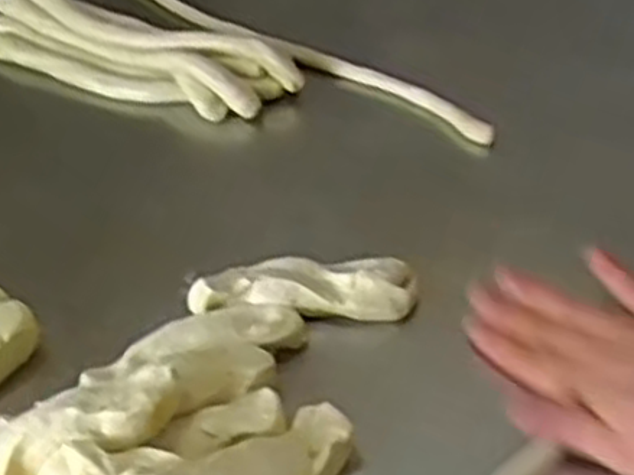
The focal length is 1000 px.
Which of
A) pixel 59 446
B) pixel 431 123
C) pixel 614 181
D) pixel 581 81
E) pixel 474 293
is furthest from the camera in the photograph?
pixel 614 181

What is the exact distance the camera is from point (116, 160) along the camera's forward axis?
836 mm

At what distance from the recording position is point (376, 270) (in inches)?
25.11

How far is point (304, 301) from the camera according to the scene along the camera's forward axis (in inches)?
25.17

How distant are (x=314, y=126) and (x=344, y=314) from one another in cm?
22.6

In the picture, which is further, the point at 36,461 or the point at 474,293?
the point at 474,293

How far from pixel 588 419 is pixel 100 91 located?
50.9cm

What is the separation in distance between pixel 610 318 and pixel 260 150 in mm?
338

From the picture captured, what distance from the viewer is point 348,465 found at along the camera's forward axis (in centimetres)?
56.4

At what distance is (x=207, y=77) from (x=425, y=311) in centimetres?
29.1

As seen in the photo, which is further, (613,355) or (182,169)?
(182,169)

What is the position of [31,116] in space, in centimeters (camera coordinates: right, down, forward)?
(-24.7, -10.5, 86.9)

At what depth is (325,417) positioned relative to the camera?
565mm

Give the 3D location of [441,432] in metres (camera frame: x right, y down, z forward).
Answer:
(0.073, 0.114, 0.584)

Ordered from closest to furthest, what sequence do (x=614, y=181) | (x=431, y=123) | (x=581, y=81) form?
1. (x=431, y=123)
2. (x=581, y=81)
3. (x=614, y=181)

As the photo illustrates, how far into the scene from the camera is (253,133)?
0.81 m

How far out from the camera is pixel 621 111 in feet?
3.80

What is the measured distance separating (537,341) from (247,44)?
0.36m

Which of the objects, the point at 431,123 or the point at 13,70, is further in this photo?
the point at 13,70

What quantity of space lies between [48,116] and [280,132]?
208 mm

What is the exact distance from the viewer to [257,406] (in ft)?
1.90

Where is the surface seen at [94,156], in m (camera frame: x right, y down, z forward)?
(-0.186, -0.068, 0.842)

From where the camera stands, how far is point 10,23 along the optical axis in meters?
0.91
